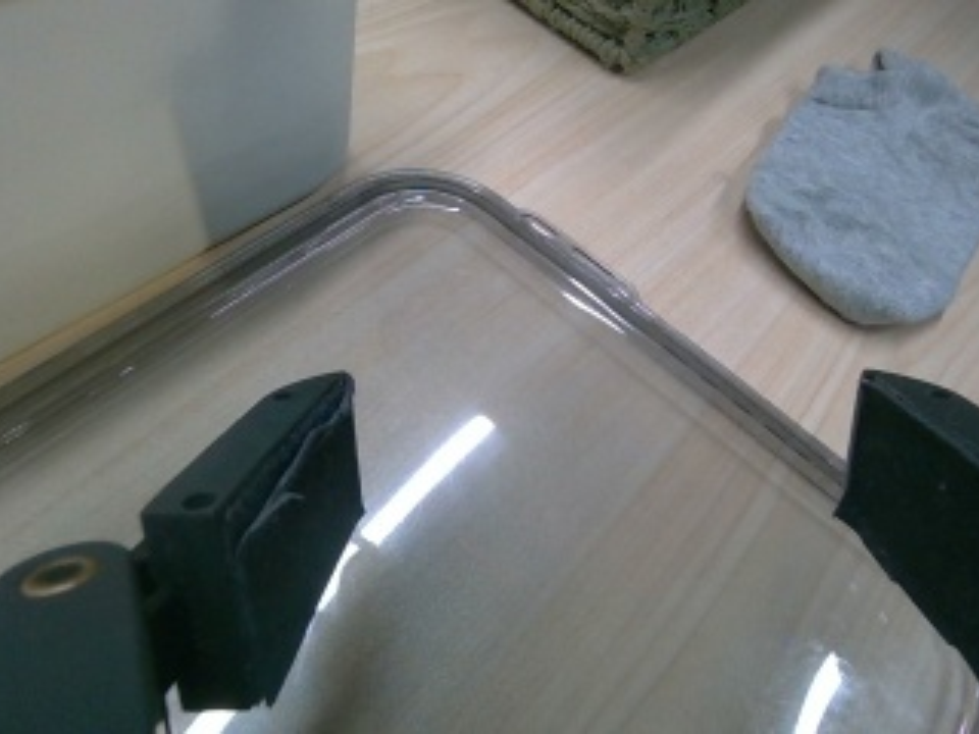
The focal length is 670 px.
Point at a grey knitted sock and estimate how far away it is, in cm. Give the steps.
Position in the image: (882, 175)
Edges: (783, 124), (973, 246)
Apparent span = sqrt((973 - 783)**2 + (246 - 124)**2) = 226 px
Real span ~ 7.6 cm
Depth = focal length * real span / apparent span = 670 * 7.6 / 226 = 22.5 cm
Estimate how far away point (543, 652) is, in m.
0.131
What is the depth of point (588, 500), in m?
0.150
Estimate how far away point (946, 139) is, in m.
0.248
